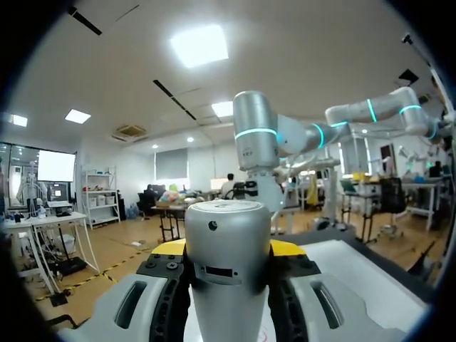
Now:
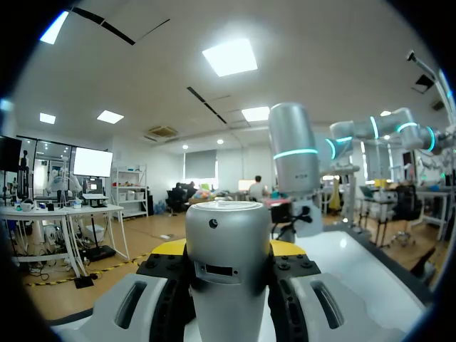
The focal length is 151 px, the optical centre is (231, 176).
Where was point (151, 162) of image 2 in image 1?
[121, 164]
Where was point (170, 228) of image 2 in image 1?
[143, 233]
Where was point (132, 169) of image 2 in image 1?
[102, 172]
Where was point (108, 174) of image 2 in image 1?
[72, 179]
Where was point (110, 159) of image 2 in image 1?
[73, 162]
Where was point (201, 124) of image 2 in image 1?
[169, 121]
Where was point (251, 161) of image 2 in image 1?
[223, 159]
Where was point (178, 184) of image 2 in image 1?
[149, 186]
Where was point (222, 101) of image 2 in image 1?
[191, 95]
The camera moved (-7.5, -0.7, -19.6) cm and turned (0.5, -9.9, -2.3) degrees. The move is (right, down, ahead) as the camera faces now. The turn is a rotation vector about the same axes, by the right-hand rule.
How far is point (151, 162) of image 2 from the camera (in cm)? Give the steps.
Same point in image 1: (121, 164)
Lens distortion: too large to triangulate
Estimated depth ≈ 490.2 cm
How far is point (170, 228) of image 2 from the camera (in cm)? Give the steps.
Same point in image 1: (143, 233)
Lens distortion: too large to triangulate
Estimated depth ≈ 320.4 cm
